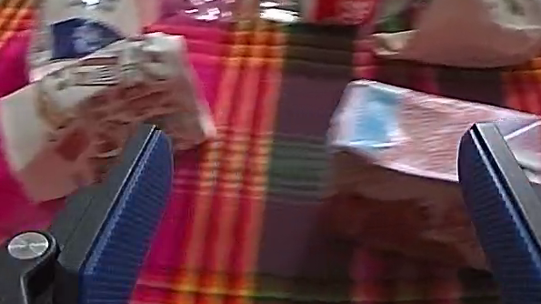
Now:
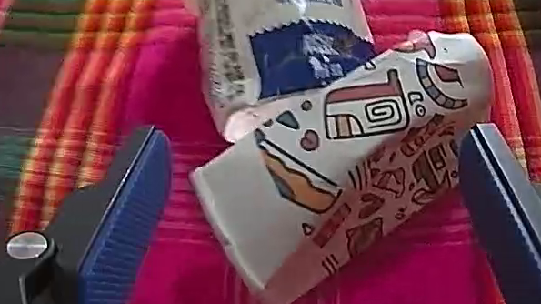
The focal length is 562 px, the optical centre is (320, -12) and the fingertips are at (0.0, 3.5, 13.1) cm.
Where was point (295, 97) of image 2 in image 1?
[64, 62]
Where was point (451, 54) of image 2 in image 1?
[160, 46]
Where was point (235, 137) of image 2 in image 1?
[29, 84]
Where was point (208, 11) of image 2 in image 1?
[40, 11]
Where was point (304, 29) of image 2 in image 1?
[79, 23]
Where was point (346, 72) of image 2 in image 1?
[98, 50]
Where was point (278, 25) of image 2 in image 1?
[65, 19]
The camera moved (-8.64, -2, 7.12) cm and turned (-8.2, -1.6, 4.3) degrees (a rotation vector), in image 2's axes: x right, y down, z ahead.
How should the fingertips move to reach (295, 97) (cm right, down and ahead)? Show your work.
Match in image 1: (64, 62)
Lens distortion: too large to triangulate
Estimated depth: about 13.6 cm
Right of the camera = (x - centre x) * depth / focal length = (295 - 320) * 13.6 / 562 = -0.6 cm
Down from the camera = (y - centre y) * depth / focal length = (97 - (-12)) * 13.6 / 562 = 2.6 cm
From the fingertips = (right, down, depth) - fingertips = (-0.6, 2.6, 13.6) - (0.0, 3.5, 13.1) = (-0.6, -0.9, 0.5) cm
Is that point where the fingertips would close? maybe
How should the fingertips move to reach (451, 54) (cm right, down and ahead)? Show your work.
Match in image 1: (160, 46)
Lens distortion: small
Corrected for the turn = (160, 46) rotated by (8.2, 1.6, -4.3) degrees = (179, -24)
Shift in x = 179 - 451 = -272 px
Pixels from centre = 179 - 320 = -141 px
Depth = (focal length * move right - pixels from centre * move ahead) / shift = (562 * (-8.64) - (-141) * 7.12) / (-272) = (-4855.68 - (-1003.92)) / (-272) = -3851.76 / (-272) = 14.2 cm
Right of the camera = (x - centre x) * depth / focal length = (451 - 320) * 14.2 / 562 = 3.3 cm
Down from the camera = (y - centre y) * depth / focal length = (54 - (-12)) * 14.2 / 562 = 1.7 cm
From the fingertips = (right, down, depth) - fingertips = (3.3, 1.7, 14.2) - (0.0, 3.5, 13.1) = (3.3, -1.8, 1.1) cm
Is that point where the fingertips would close? no
